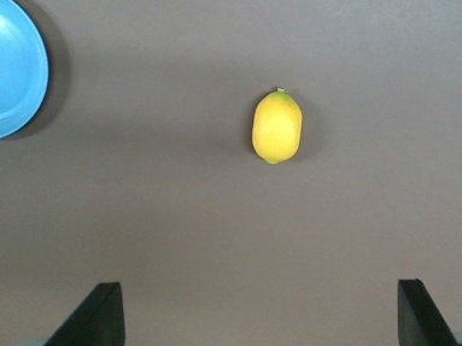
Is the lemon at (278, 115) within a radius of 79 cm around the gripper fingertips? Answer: yes
